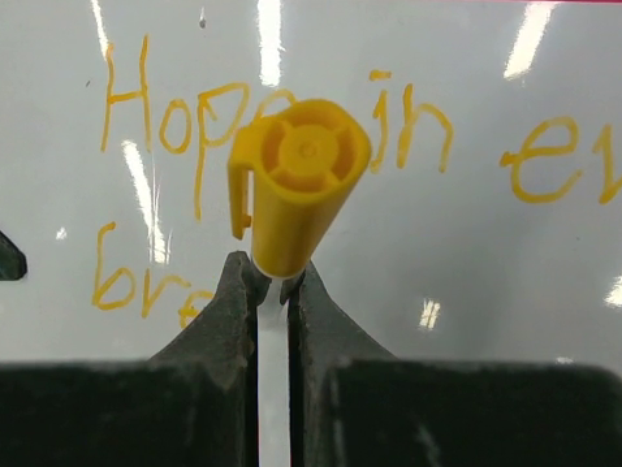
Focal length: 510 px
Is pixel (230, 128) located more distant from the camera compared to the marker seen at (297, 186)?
Yes.
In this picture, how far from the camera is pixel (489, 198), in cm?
Roughly 17.7 cm.
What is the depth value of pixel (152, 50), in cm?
Roughly 20.2 cm.
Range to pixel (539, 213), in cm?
Roughly 17.3 cm.
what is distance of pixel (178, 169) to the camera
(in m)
Roughly 0.211 m.
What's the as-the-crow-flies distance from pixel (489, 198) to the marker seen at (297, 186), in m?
Roughly 0.132 m.
